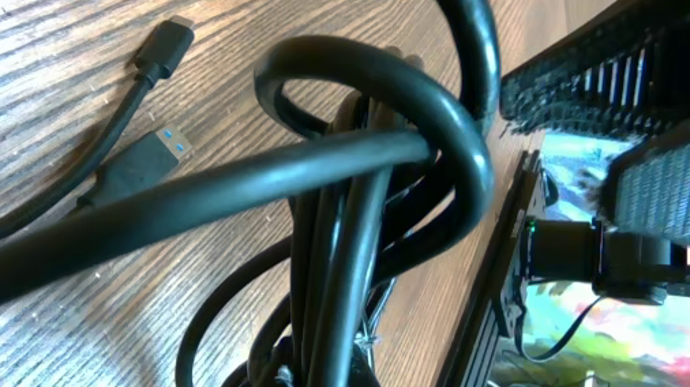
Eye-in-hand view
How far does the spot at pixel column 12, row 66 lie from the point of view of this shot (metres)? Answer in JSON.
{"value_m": 0.118}
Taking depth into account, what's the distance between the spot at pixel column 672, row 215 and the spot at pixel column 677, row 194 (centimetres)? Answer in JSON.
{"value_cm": 0.5}
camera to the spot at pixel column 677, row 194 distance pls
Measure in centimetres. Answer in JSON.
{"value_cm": 8.9}
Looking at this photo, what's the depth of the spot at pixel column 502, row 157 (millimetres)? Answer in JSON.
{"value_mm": 510}
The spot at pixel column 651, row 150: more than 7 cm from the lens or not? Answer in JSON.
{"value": true}
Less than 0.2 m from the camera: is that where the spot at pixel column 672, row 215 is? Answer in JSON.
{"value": true}
